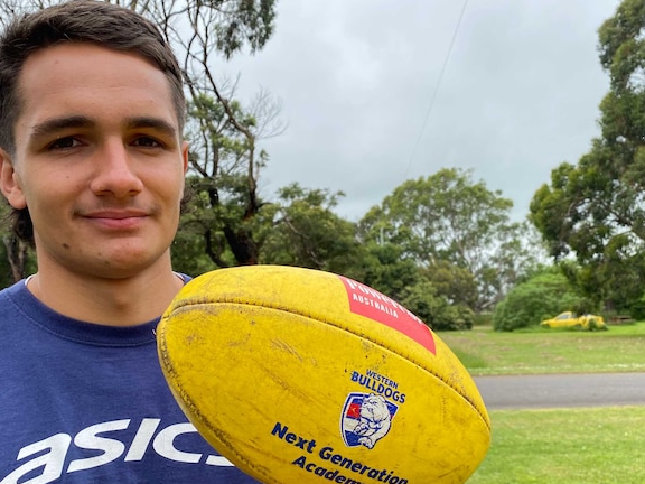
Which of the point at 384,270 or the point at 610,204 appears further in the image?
the point at 384,270

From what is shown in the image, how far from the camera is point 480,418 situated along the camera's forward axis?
1495mm

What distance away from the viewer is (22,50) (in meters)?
1.40

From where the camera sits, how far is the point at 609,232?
27.7 m

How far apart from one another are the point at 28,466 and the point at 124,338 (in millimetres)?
344

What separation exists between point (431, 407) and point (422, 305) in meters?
39.9

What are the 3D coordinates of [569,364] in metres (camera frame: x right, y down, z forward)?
(6.36, 3.18, 16.42)

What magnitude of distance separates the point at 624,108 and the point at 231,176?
1713 cm

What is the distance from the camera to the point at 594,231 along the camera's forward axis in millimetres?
27763

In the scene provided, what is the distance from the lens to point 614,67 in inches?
1035

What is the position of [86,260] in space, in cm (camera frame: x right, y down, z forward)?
(-52, 4, 131)

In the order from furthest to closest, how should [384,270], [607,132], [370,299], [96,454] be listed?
[384,270], [607,132], [370,299], [96,454]

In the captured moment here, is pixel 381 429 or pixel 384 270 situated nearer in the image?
pixel 381 429

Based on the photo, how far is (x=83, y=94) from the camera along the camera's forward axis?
51.5 inches

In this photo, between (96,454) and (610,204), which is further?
(610,204)

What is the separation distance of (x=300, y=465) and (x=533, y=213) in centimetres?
3394

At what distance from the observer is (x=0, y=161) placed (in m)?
1.48

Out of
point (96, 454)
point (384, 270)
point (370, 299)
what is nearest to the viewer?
point (96, 454)

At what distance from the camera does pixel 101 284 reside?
138cm

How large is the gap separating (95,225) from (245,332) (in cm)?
40

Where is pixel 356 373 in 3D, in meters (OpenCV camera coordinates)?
(0.07, 0.27, 1.26)

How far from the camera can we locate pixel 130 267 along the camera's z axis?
133cm

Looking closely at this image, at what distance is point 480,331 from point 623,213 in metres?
19.1
